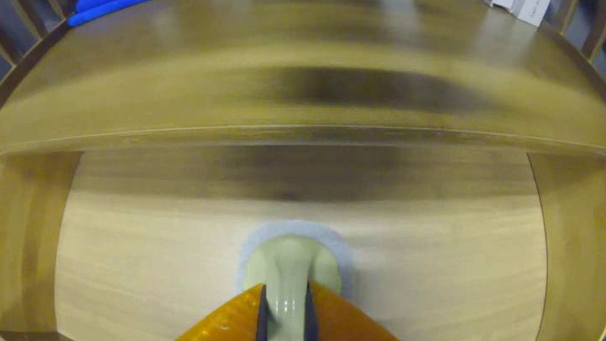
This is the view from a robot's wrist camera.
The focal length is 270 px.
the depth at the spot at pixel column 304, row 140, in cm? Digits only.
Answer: 10.2
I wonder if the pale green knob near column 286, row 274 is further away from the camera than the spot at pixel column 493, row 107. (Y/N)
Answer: Y
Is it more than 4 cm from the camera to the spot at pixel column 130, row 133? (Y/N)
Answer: Y
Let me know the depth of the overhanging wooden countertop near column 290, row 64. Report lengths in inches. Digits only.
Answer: 4.6
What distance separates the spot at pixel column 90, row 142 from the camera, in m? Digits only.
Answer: 0.102
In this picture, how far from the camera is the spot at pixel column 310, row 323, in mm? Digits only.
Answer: 99
